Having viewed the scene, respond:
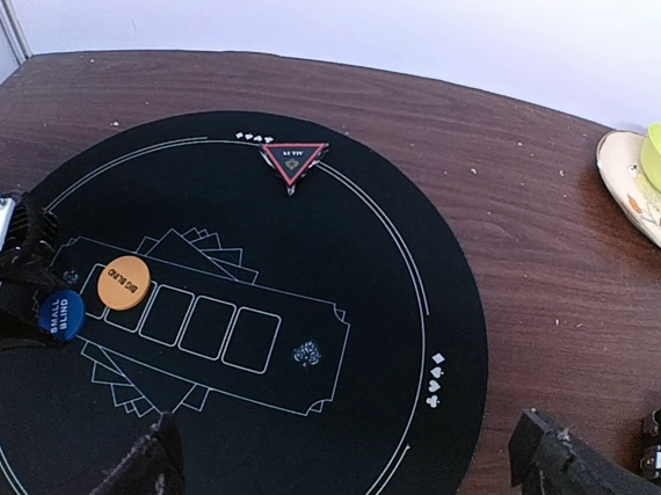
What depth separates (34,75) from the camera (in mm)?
493

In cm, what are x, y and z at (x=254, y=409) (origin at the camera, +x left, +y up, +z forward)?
(5.2, -11.0, 24.9)

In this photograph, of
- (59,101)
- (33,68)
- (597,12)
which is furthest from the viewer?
(33,68)

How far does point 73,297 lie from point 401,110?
1.269 feet

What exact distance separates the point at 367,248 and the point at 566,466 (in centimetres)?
26.1

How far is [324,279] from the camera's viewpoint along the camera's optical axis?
0.304m

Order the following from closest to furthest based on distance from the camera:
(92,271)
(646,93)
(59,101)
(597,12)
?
(92,271)
(597,12)
(646,93)
(59,101)

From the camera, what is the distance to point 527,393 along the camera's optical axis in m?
0.256

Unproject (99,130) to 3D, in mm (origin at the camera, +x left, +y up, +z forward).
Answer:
(281, 138, 406)

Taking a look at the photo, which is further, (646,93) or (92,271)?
(646,93)

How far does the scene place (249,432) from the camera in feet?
0.788

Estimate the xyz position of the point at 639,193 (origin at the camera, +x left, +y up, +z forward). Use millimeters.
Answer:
(-361, 61, 359)

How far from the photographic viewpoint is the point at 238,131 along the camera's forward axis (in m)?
0.397

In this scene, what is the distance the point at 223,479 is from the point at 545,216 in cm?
35.9

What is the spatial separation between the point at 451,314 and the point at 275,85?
0.337 m

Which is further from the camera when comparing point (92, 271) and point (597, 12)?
point (597, 12)

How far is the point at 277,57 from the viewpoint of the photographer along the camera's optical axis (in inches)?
19.24

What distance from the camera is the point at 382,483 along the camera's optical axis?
0.223 meters

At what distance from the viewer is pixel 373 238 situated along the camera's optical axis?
1.071 ft

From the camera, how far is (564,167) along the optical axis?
388 mm

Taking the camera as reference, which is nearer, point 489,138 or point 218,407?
point 218,407

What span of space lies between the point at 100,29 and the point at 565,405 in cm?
77.7

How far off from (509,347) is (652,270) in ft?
0.678
